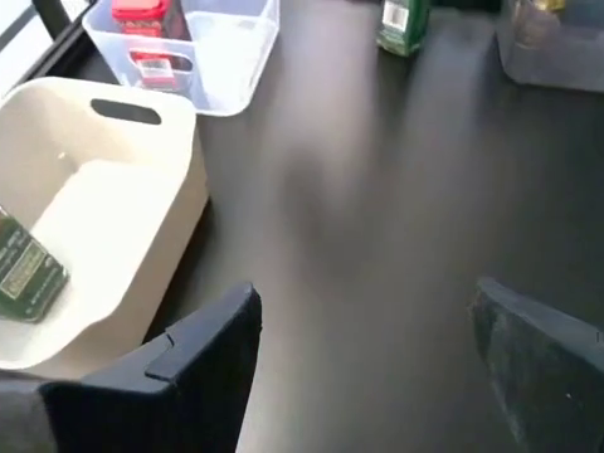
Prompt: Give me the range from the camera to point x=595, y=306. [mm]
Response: 287 millimetres.

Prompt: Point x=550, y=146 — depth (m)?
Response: 0.383 metres.

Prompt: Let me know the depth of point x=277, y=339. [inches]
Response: 11.1 inches.

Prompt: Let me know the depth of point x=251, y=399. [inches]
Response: 10.3 inches.

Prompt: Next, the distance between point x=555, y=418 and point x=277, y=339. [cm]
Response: 22.7 centimetres.

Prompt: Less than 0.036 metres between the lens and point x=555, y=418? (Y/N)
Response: N.

